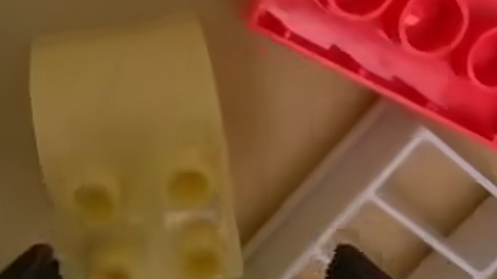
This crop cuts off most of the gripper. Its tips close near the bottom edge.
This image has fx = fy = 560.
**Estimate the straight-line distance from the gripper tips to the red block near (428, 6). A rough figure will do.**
From the fingertips, the distance to the red block near (428, 6) comes to 66 mm.

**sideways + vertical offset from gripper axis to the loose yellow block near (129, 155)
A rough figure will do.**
The alignment correction needed for the loose yellow block near (129, 155) in the gripper's own frame is 11 mm to the left and 17 mm up.

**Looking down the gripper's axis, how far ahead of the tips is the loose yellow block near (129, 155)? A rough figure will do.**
The approach depth from the fingertips to the loose yellow block near (129, 155) is about 12 mm.

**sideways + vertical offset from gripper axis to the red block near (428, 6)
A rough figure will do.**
To line the gripper up with the red block near (428, 6) in its own frame, it should move 45 mm to the right and 38 mm up.

